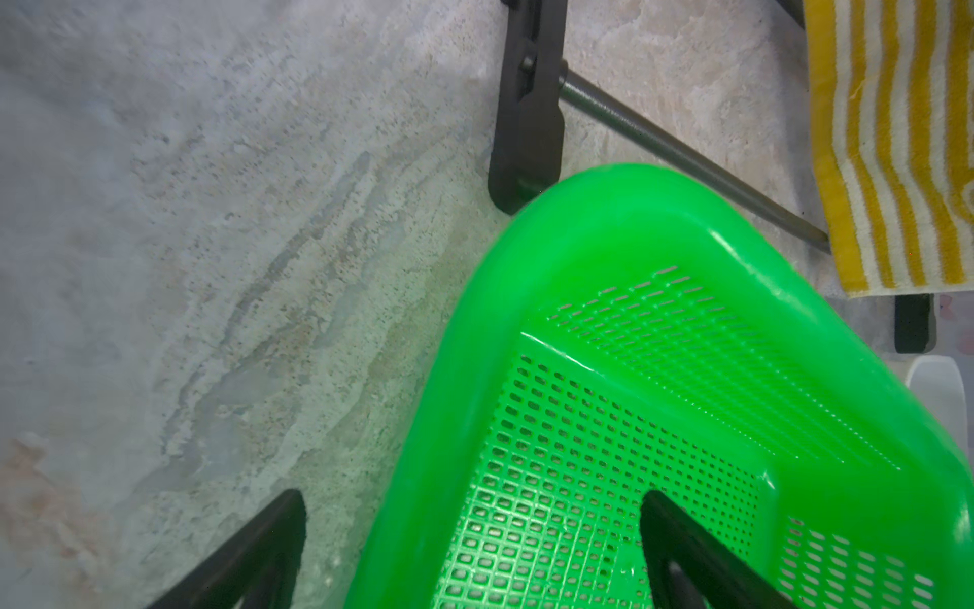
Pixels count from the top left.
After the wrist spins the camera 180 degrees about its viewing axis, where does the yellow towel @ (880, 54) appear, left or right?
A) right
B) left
B
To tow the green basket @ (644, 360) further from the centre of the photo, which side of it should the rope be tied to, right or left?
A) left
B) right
B
